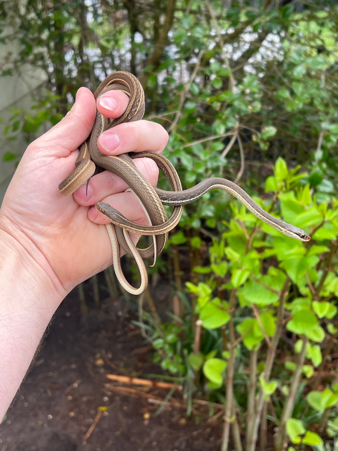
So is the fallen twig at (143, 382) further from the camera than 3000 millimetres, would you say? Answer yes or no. no
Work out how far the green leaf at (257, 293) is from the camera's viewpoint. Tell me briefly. It's roughly 1103 millimetres from the lens.
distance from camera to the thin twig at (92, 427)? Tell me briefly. 1528 millimetres from the camera.
